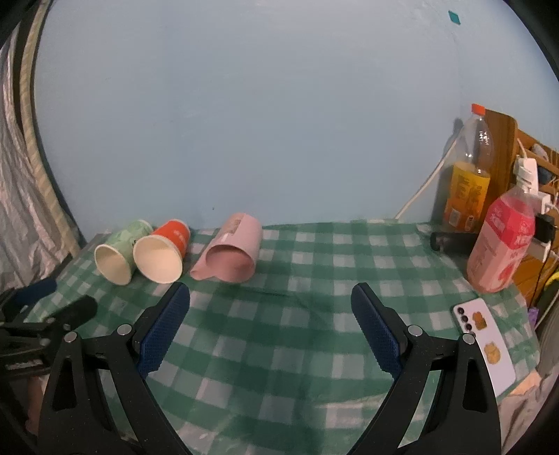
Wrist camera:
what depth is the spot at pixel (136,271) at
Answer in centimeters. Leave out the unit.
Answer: 34.7
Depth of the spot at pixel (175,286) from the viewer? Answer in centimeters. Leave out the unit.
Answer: 9.9
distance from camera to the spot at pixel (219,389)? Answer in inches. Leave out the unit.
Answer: 7.0
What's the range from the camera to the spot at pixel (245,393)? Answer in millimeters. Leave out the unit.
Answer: 174
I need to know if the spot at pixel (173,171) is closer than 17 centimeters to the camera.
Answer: no
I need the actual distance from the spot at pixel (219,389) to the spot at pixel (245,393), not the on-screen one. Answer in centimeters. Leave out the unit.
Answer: 2.9
